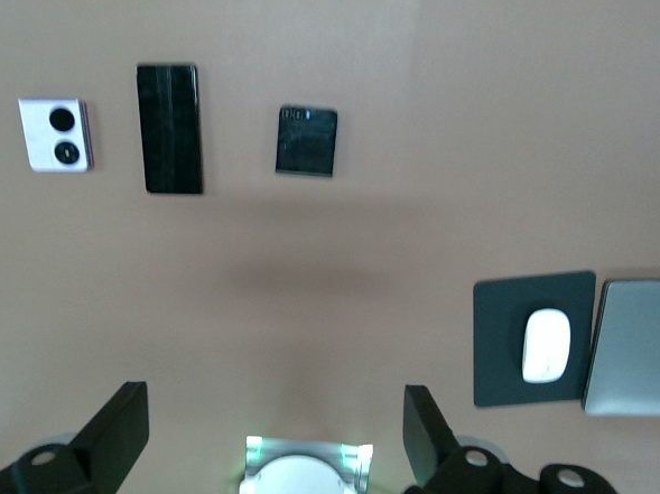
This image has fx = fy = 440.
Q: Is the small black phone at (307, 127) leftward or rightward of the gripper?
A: right
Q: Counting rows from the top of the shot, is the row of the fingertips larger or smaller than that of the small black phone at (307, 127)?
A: larger
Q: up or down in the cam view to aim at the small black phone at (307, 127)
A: up
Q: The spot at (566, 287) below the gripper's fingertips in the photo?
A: no
